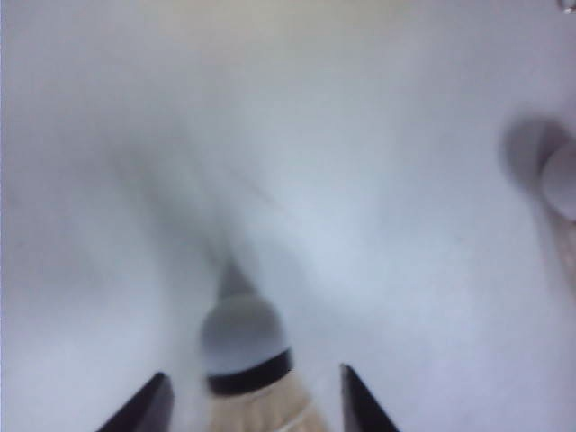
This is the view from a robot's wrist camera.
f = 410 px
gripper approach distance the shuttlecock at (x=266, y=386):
1.4 cm
